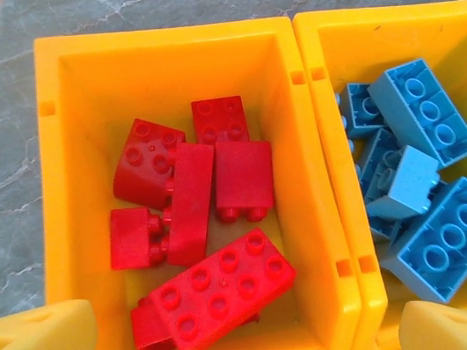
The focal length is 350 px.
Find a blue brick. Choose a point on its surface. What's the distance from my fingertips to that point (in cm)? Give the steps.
Where the fingertips would meet: pixel (247, 317), depth: about 9.4 cm
Blue brick: pixel (418, 111), depth: about 19.6 cm
Forward = object depth - fingertip depth = 19.6 - 9.4 = 10.2 cm
Right of the fingertips: about 9.9 cm
Down from the fingertips: about -7.9 cm
Straight-line distance = sqrt(forward^2 + right^2 + down^2) = sqrt(10.2^2 + 9.9^2 + (-7.9)^2) = 16.3 cm
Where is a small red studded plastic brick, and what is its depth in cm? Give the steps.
Pixel: (207, 300)
Edge pixels: (166, 327), (281, 255)
Size in pixels = sqrt((281 - 166)^2 + (327 - 255)^2) = 136 px
Real size: about 6.3 cm
Distance from the camera = focal length * real size / size in pixels = 350 * 6.3 / 136 = 16.2 cm
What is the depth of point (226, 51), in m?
0.168
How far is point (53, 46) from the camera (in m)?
0.151
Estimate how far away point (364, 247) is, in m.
0.143
